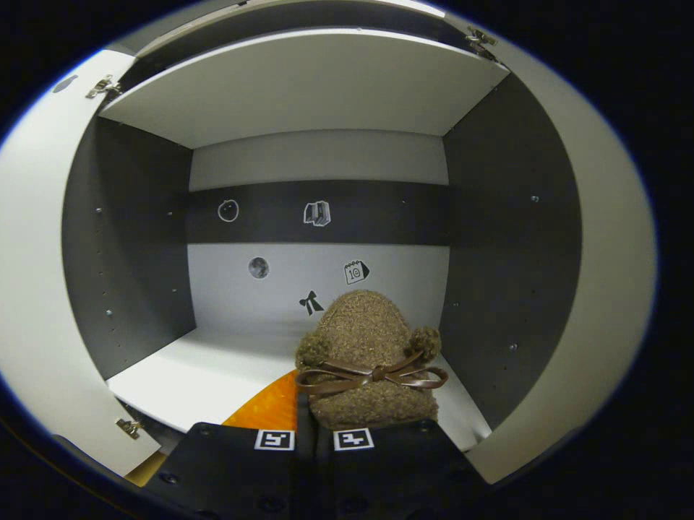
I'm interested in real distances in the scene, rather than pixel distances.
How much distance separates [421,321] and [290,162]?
393 millimetres

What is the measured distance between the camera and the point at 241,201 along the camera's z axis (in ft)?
1.198

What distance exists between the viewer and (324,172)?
36.1cm

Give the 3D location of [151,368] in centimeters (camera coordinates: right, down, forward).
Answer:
(-29.4, 19.4, 21.7)

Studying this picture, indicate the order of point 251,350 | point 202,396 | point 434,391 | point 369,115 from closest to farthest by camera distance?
point 202,396 < point 434,391 < point 369,115 < point 251,350

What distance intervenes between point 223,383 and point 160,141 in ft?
1.548

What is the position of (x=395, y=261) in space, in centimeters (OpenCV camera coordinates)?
(8.0, 0.3, 37.6)

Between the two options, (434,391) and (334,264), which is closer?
(434,391)

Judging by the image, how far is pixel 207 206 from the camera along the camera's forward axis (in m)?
0.365

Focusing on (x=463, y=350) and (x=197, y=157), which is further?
(x=197, y=157)

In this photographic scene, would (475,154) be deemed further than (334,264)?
No

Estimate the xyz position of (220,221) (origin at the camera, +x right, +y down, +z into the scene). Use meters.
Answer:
(-0.229, -0.083, 0.369)

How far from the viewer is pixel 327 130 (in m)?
0.353

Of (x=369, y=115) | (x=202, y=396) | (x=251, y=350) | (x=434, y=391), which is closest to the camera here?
(x=202, y=396)

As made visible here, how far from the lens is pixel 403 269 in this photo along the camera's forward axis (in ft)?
1.239

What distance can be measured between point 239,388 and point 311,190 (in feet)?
1.187

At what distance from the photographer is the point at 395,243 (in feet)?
1.221

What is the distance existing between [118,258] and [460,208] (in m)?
0.523

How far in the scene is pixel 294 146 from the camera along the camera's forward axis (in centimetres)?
35.6

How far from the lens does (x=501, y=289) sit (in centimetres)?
21.9

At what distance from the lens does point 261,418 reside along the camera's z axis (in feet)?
0.254

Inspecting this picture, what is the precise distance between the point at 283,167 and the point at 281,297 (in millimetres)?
262

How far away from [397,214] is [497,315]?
0.234m
